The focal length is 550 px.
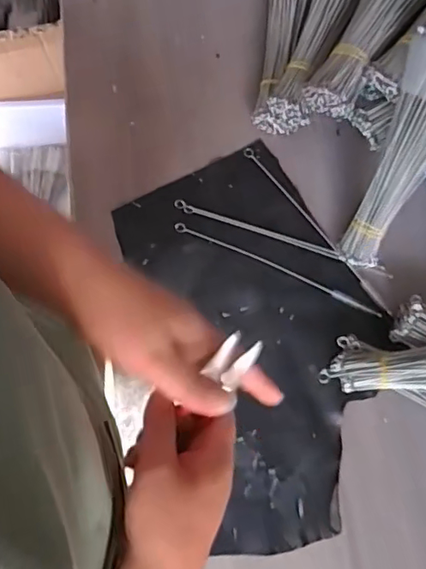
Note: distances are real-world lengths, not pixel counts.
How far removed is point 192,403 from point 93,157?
1.218 feet

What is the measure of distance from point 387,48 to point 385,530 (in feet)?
1.555

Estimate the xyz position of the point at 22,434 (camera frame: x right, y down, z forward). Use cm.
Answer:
(-6.9, 5.4, 20.4)

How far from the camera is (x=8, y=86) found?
1032 mm

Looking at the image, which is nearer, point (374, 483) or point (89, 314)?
point (89, 314)

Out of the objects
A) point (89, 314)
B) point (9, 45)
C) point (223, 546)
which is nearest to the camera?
point (89, 314)

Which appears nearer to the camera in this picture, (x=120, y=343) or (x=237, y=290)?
(x=120, y=343)

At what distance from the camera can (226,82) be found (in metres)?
0.633

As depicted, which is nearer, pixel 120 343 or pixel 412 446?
pixel 120 343

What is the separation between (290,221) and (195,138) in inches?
5.86

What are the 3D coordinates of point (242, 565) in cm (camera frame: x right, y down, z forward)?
(2.7, 26.5, 56.3)

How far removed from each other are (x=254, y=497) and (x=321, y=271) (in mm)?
237

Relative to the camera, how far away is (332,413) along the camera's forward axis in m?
0.576

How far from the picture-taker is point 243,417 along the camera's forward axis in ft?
1.903

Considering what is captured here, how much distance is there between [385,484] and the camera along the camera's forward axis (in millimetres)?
578

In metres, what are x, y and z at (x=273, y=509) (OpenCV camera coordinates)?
(0.057, 0.214, 0.562)

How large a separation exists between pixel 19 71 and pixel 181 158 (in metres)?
0.547

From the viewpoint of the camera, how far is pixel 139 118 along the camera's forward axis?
618mm

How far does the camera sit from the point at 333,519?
1.864ft

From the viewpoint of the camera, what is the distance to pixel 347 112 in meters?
0.542

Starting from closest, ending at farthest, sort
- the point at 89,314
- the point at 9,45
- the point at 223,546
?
the point at 89,314
the point at 223,546
the point at 9,45

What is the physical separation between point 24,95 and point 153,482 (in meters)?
0.962

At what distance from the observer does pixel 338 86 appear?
0.515m
